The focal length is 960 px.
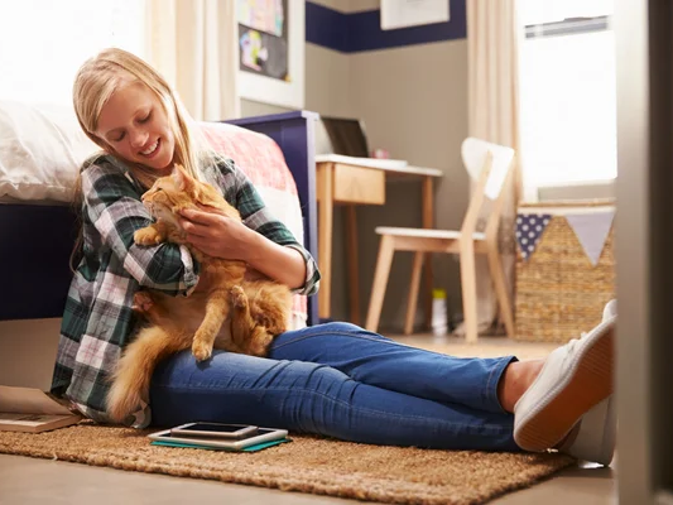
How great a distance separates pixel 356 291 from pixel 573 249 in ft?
3.76

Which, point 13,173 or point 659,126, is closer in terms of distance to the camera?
point 659,126

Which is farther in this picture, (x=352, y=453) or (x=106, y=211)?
(x=106, y=211)

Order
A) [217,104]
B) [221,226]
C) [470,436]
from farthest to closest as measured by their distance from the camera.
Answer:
[217,104], [221,226], [470,436]

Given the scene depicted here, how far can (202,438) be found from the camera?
5.09 feet

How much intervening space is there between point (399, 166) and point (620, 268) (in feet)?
11.8

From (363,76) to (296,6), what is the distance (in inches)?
25.6

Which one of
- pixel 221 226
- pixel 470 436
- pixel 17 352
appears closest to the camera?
pixel 470 436

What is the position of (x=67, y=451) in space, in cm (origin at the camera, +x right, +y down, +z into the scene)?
(-43, 32, 152)

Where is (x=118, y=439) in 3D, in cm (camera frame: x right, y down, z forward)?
(-37, 32, 163)

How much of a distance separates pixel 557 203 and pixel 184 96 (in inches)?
63.4

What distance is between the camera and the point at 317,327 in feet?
5.66

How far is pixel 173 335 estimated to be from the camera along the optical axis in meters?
1.70

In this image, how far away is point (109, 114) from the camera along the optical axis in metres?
1.75

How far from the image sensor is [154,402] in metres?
1.71

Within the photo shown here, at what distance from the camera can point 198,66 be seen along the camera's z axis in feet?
12.1

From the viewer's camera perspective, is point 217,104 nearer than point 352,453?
No

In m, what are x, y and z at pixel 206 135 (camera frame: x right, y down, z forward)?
(-0.32, -0.28, 2.33)

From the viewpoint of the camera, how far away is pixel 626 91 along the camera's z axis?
0.75m

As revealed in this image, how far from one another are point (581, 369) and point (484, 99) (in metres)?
3.33

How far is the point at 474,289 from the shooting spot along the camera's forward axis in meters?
3.94

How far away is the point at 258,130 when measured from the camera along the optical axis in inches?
104

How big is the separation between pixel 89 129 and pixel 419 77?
10.4ft
